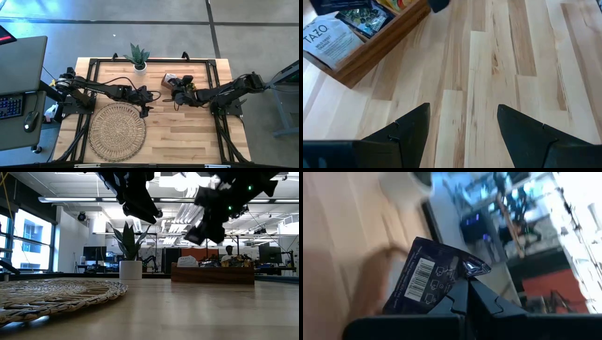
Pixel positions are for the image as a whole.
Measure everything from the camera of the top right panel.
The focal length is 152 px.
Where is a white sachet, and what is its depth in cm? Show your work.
Pixel: (328, 39)
Endpoints: (312, 55), (345, 24)
Size in the image = sqrt((345 - 312)^2 + (55 - 24)^2) = 45 px
Actual size ≈ 6.8 cm
Distance = focal length * actual size / size in the image = 152 * 6.8 / 45 = 23.0 cm
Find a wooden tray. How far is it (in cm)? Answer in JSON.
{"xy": [378, 44], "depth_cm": 27.4}
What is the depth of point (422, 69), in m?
0.293
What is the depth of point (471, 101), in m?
0.268
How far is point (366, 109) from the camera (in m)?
0.259
